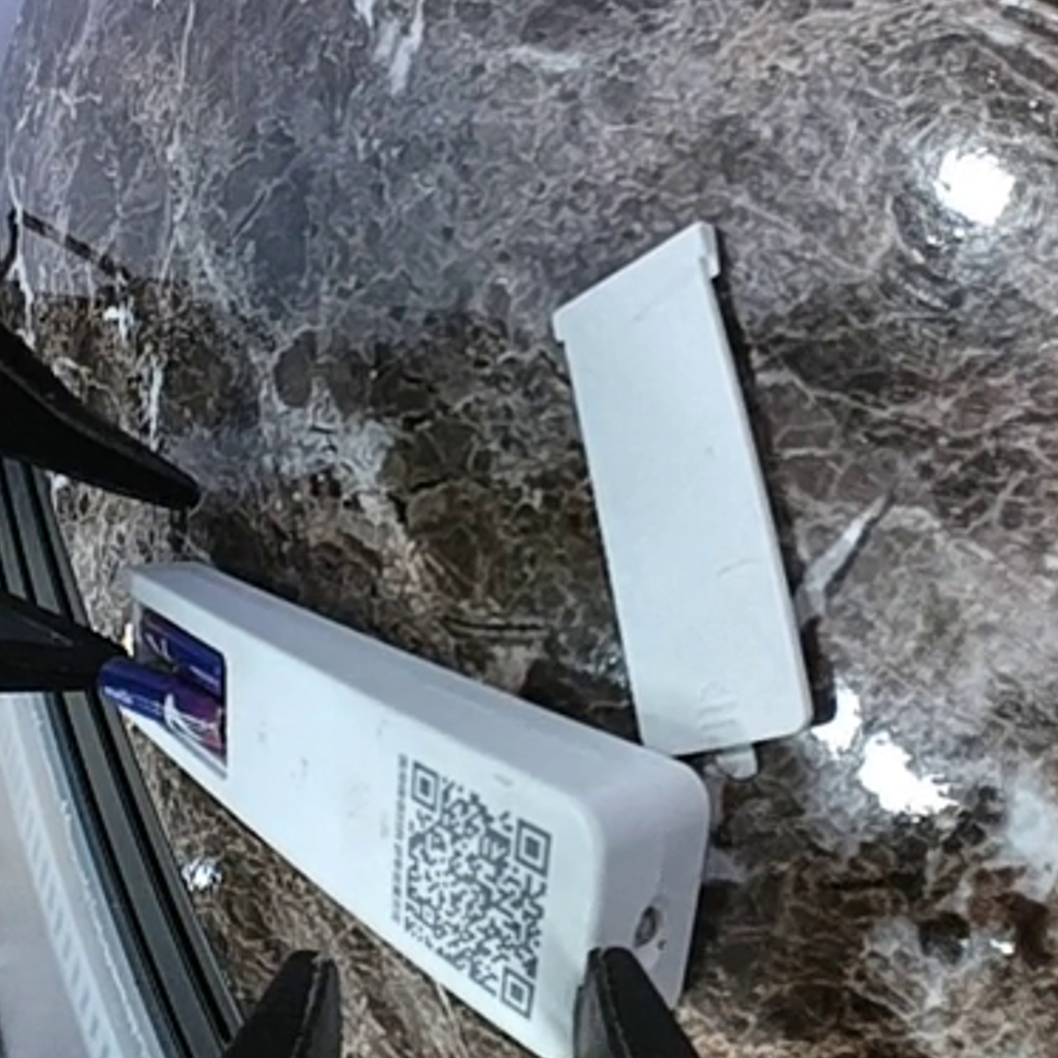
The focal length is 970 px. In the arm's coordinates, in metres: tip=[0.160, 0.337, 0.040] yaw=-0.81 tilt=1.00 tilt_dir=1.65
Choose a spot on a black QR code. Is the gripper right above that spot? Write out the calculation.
Black QR code: at (469, 892)
Where the gripper would land: (540, 966)
Offset right in the picture ~ -0.012 m
Offset up in the picture ~ 0.006 m
Picture right, in the arm's axes = (cos(yaw), sin(yaw)) = (cos(-0.81), sin(-0.81)) = (0.689, -0.724)
Picture up, in the arm's axes = (-sin(yaw), cos(yaw)) = (0.724, 0.689)
Move = offset right * picture right + offset up * picture up = -0.012 * (0.689, -0.724) + 0.006 * (0.724, 0.689) = (-0.004, 0.013) m
New position = tip + move = (0.160, 0.337) + (-0.004, 0.013) = (0.156, 0.350) m
Distance to move = sqrt((-0.004)**2 + 0.013**2) = 0.014 m
Lined up (within 0.02 m)? 0.014 < 0.02, so yes
